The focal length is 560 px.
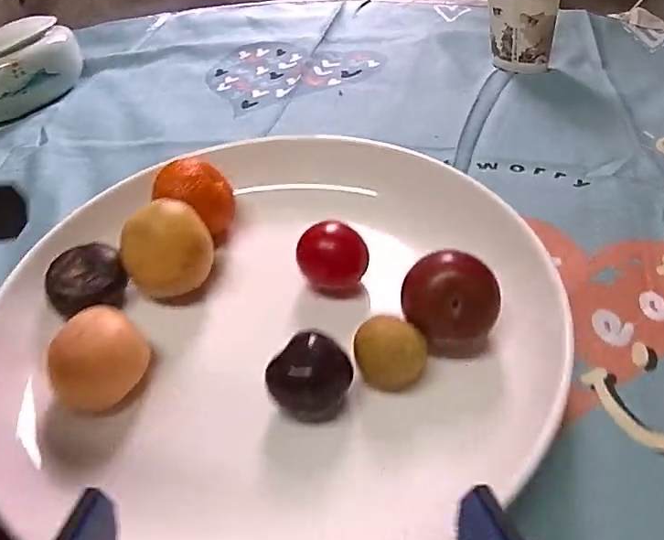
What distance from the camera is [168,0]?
3.693 feet

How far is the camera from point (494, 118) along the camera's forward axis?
1.292 ft

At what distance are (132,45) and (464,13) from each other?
1.273ft

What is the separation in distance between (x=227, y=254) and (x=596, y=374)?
0.188 m

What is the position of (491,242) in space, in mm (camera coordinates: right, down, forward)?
(75, -14, 256)

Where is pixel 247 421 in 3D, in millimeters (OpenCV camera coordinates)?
(-33, 59, 212)

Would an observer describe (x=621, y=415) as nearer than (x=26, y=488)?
No

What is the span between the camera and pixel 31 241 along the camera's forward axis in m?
0.330

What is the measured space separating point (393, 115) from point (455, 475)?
292 mm

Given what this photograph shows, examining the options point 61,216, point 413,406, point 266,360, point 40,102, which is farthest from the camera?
point 40,102

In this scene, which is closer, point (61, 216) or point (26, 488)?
point (26, 488)

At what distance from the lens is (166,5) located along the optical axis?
1134 millimetres

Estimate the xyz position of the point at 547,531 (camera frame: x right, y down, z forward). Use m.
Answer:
(0.078, 0.089, 0.172)

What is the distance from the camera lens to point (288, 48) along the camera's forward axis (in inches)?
21.04

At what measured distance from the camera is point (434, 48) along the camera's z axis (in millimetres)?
504

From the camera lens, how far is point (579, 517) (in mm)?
174

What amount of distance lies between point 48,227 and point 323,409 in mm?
243

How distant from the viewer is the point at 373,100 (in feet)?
1.421

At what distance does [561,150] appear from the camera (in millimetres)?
354

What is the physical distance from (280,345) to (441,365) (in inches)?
2.73

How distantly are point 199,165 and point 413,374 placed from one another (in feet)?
0.508

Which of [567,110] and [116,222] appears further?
[567,110]

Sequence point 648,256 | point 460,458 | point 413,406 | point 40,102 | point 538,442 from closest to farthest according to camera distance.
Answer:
point 538,442 < point 460,458 < point 413,406 < point 648,256 < point 40,102
